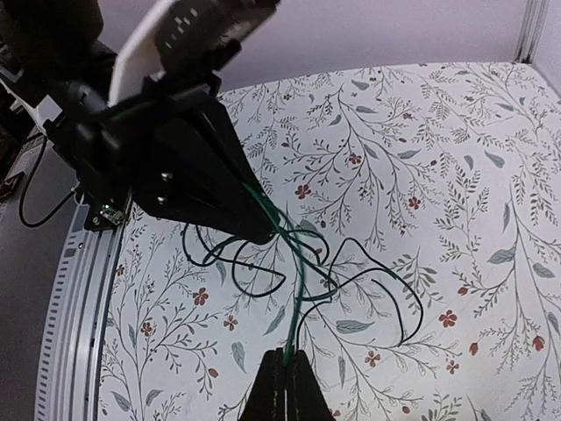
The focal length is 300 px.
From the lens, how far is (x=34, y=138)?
2.164 ft

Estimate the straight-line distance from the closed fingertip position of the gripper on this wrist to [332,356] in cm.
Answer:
17.6

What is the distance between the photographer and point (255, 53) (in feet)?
1.596

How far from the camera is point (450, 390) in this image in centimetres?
20.0

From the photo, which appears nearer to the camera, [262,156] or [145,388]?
[145,388]

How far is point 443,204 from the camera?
29.3cm

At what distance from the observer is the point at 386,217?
302 millimetres

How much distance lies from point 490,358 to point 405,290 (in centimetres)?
11.0

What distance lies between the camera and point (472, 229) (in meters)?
0.270

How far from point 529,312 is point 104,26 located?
743 millimetres

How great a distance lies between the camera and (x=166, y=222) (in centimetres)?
36.5

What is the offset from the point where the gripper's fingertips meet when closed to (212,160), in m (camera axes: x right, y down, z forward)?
(-0.035, -0.075, 0.047)

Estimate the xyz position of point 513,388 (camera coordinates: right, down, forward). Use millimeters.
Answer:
(211, 165, 180)

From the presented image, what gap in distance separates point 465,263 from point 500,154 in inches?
6.45

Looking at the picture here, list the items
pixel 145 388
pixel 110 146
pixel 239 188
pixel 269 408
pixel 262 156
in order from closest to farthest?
pixel 269 408
pixel 110 146
pixel 239 188
pixel 145 388
pixel 262 156

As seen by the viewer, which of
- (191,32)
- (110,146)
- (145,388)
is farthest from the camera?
(145,388)

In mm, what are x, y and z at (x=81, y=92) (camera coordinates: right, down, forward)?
(-110, -63, 130)

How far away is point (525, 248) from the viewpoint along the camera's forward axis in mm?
242

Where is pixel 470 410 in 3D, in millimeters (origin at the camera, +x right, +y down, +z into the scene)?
(166, 177, 184)

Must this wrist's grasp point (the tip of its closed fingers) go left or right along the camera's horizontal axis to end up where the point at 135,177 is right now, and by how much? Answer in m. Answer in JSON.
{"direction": "left", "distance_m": 0.081}

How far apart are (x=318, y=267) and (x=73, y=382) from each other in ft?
1.127

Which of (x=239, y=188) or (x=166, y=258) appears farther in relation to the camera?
(x=166, y=258)

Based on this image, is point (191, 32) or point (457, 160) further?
point (457, 160)

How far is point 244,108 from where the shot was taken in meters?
0.448

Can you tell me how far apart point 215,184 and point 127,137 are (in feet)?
0.156

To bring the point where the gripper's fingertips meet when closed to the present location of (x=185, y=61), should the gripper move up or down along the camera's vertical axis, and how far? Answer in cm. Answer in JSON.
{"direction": "up", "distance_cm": 11.5}

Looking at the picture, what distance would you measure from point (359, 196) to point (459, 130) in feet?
0.573
